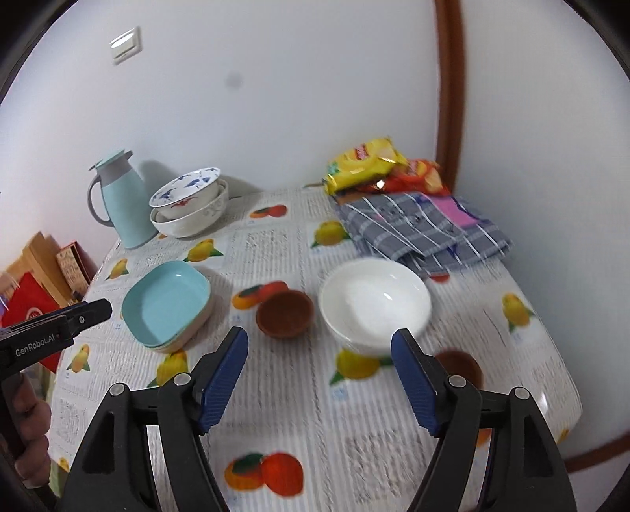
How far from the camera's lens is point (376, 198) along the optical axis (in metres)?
0.425

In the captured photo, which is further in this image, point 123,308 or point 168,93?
point 168,93

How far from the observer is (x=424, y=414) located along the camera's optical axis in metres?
0.067

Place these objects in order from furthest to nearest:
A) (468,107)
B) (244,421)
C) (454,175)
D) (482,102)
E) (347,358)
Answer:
(454,175) → (468,107) → (482,102) → (347,358) → (244,421)

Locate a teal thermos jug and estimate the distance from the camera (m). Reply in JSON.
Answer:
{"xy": [118, 201], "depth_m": 0.397}

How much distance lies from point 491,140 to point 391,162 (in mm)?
274

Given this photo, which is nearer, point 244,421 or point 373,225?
point 244,421

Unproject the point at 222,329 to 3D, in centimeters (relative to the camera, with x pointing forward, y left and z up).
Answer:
(30.5, 13.3, -8.3)

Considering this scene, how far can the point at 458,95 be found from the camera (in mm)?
434

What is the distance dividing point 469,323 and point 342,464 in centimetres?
23.1

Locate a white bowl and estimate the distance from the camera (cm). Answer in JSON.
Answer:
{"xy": [374, 305], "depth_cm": 29.0}

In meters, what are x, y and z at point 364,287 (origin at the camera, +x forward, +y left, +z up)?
(0.294, -0.054, -0.023)

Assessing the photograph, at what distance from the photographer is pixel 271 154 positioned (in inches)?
21.52

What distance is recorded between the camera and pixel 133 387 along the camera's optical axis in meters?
0.232

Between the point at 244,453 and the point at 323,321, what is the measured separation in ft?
0.617

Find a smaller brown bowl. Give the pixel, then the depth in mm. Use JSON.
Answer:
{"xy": [458, 366], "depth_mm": 214}

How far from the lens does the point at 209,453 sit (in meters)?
0.184

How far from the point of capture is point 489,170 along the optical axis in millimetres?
445

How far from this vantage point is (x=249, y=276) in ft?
1.227

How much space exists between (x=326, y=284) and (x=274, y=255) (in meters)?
0.161

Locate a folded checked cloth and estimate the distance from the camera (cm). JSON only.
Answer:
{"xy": [421, 232], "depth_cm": 37.2}
